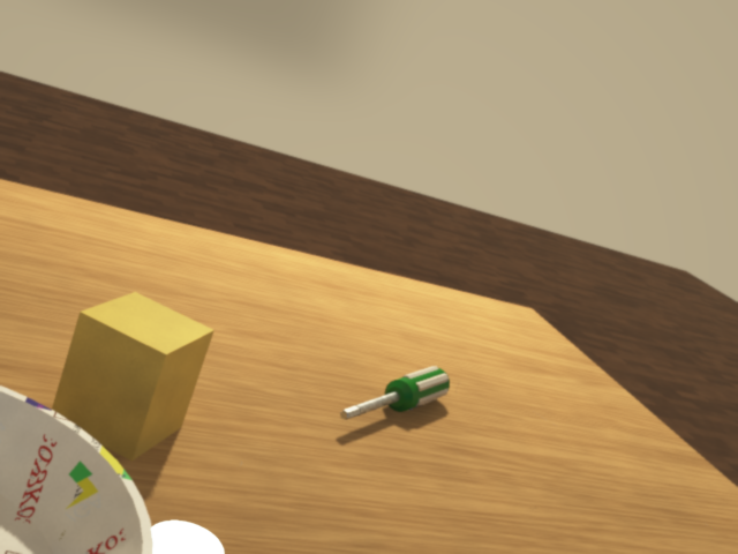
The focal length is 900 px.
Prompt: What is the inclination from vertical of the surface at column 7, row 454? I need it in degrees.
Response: 39

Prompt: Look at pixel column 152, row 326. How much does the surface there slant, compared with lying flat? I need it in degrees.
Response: 0

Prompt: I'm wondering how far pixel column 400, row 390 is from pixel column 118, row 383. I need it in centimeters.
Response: 15.7

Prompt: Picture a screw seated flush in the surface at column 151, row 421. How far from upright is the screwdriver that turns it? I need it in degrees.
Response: 90

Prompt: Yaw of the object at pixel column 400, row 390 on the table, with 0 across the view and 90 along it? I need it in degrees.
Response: 57

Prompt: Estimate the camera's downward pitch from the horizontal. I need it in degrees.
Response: 16

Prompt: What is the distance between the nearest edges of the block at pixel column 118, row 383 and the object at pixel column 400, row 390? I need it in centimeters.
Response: 7.4

